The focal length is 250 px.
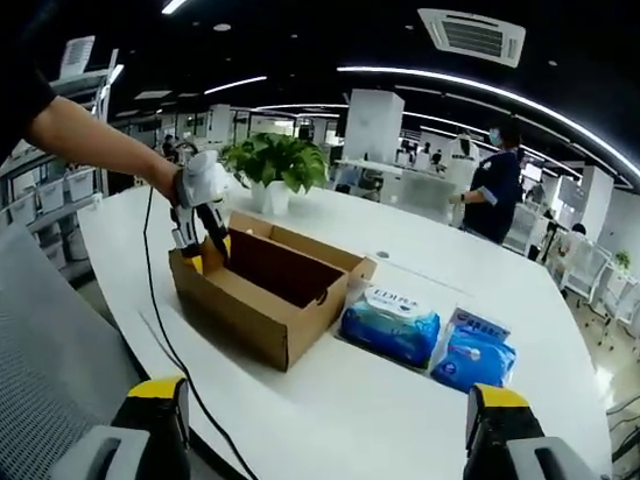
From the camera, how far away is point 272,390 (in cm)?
26.2

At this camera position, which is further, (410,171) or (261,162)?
(410,171)

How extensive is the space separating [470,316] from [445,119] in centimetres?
632.9

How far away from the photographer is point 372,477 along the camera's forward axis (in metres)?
0.16

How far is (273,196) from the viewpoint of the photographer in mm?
858

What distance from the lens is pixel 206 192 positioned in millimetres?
309

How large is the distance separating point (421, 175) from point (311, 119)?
4.61m

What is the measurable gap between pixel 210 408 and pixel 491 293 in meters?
0.68

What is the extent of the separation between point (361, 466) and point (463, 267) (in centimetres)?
64.4

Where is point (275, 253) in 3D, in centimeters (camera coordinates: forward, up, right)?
(44.8, -2.4, -8.1)

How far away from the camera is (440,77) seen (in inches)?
121.30

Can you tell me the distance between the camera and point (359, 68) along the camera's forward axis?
3610mm

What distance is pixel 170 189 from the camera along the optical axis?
312 millimetres

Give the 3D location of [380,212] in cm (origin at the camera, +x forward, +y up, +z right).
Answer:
(107.9, 12.6, 27.0)

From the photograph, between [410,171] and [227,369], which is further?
[410,171]

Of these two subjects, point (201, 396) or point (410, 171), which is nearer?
point (201, 396)

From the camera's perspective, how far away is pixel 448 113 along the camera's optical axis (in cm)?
494.6

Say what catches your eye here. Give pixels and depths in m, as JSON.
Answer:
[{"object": "potted plant", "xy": [273, 169], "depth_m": 0.741}, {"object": "white counter", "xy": [409, 402], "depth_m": 0.256}, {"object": "box", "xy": [264, 291], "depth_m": 0.452}]
